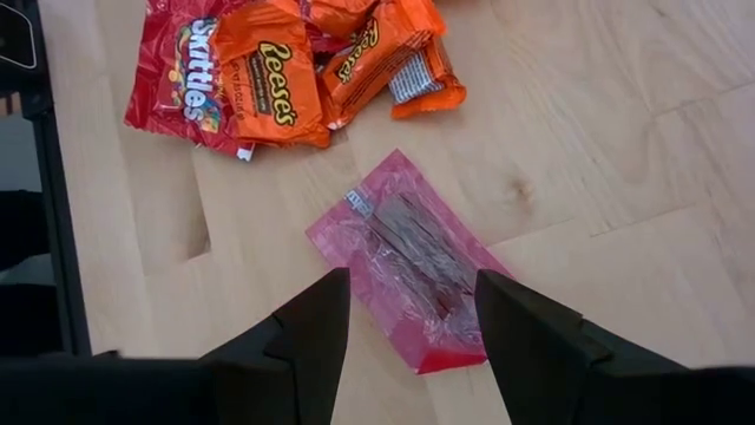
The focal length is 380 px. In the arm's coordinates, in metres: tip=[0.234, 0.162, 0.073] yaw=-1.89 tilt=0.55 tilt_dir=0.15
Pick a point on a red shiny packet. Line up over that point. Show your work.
Red shiny packet: at (179, 106)
Going straight down, the gripper lands at: (446, 272)
Gap right in the picture ≈ -0.144 m
Gap up in the picture ≈ 0.090 m
Picture right, in the arm's axes = (cos(yaw), sin(yaw)) = (cos(-1.89), sin(-1.89)) = (-0.314, -0.949)
Picture up, in the arm's axes = (-sin(yaw), cos(yaw)) = (0.949, -0.314)
Move = gap right · picture right + gap up · picture up = -0.144 · (-0.314, -0.949) + 0.090 · (0.949, -0.314) = (0.131, 0.108) m
Target = tip + move = (0.234, 0.162) + (0.131, 0.108) = (0.365, 0.270) m
Distance to move = √(0.131² + 0.108²) = 0.170 m
Lined up before the move (within 0.02 m)? 0.170 ≥ 0.02, so no
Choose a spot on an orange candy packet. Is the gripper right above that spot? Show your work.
Orange candy packet: at (405, 23)
Going straight down, the gripper lands at: (446, 272)
Gap right in the picture ≈ -0.015 m
Gap up in the picture ≈ 0.117 m
Picture right, in the arm's axes = (cos(yaw), sin(yaw)) = (cos(-1.89), sin(-1.89)) = (-0.314, -0.949)
Picture up, in the arm's axes = (-sin(yaw), cos(yaw)) = (0.949, -0.314)
Move = gap right · picture right + gap up · picture up = -0.015 · (-0.314, -0.949) + 0.117 · (0.949, -0.314) = (0.116, -0.023) m
Target = tip + move = (0.234, 0.162) + (0.116, -0.023) = (0.350, 0.139) m
Distance to move = √(0.116² + (-0.023)²) = 0.118 m
Lined up (within 0.02 m)? 0.118 ≥ 0.02, so no
